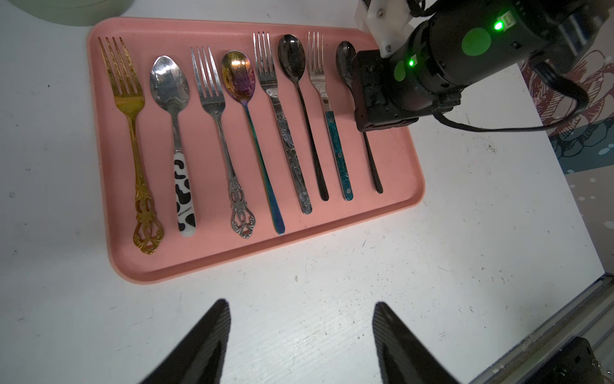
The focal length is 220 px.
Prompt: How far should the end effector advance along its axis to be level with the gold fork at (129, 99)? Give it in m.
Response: The gold fork at (129, 99) is 0.182 meters ahead.

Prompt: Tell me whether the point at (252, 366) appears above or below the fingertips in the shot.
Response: In the shot, the point at (252, 366) is below the fingertips.

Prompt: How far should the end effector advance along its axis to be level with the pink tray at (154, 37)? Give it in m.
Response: The pink tray at (154, 37) is 0.237 meters ahead.

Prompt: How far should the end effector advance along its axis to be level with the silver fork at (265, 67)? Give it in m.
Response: The silver fork at (265, 67) is 0.262 meters ahead.

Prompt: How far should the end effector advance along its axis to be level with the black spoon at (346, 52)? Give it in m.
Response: The black spoon at (346, 52) is 0.287 meters ahead.

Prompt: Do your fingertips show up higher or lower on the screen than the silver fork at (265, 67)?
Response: In the image, the fingertips appear lower than the silver fork at (265, 67).

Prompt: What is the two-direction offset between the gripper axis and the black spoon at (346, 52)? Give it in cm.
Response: It's 6.1 centimeters right and 11.0 centimeters up in the gripper's frame.

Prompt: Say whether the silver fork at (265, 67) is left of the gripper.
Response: yes

